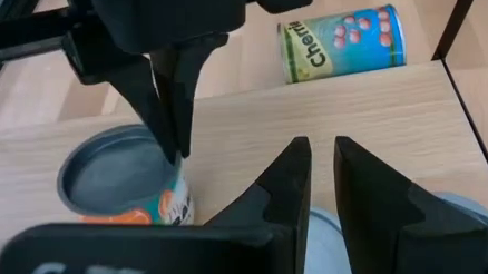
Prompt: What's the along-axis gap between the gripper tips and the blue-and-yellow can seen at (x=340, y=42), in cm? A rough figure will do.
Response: About 19 cm, forward only.

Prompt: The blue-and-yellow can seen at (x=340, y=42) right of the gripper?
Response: yes

